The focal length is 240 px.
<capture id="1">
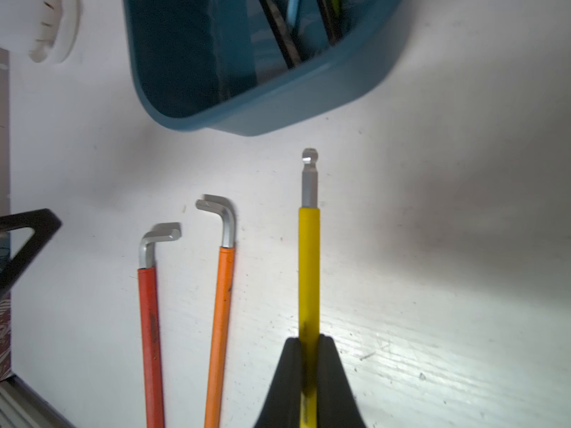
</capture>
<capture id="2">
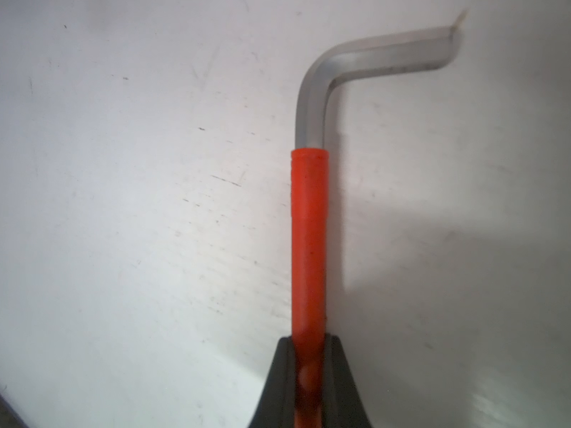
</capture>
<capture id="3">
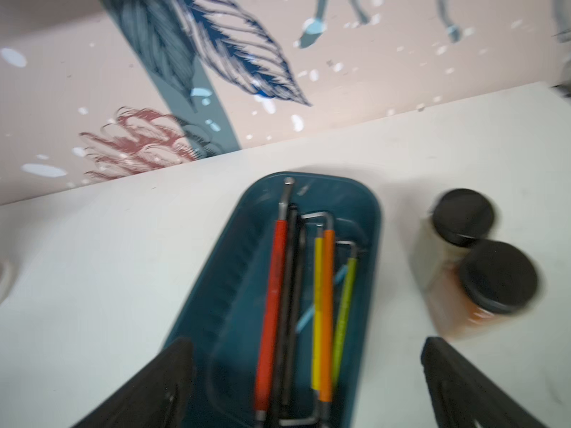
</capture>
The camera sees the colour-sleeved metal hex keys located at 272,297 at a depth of 25 cm.
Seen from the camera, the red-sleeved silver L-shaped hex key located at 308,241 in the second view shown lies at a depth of 8 cm.
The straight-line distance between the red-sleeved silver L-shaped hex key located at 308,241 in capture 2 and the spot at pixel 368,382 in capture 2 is 5 cm.
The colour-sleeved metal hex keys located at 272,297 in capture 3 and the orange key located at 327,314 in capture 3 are 6 cm apart.
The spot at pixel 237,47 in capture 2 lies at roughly 10 cm from the camera.
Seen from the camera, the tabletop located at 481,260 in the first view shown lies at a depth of 12 cm.
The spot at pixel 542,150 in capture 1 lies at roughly 10 cm from the camera.
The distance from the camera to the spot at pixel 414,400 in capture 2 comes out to 7 cm.
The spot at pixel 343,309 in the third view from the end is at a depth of 15 cm.
